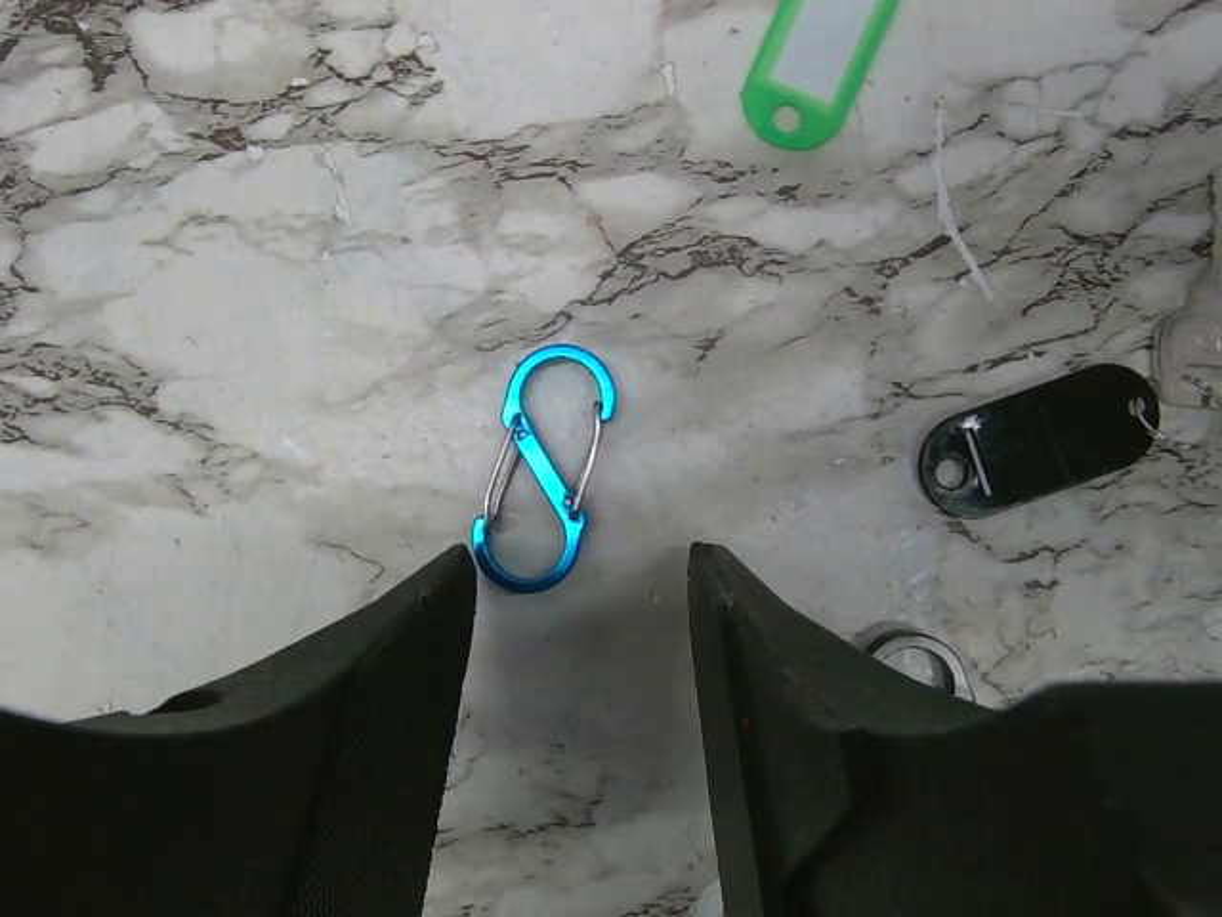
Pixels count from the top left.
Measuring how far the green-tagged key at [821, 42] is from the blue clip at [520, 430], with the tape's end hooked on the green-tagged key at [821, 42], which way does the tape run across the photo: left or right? left
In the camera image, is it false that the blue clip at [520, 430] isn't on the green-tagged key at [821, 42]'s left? yes
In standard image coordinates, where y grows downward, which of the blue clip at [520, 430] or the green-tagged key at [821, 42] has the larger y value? the blue clip
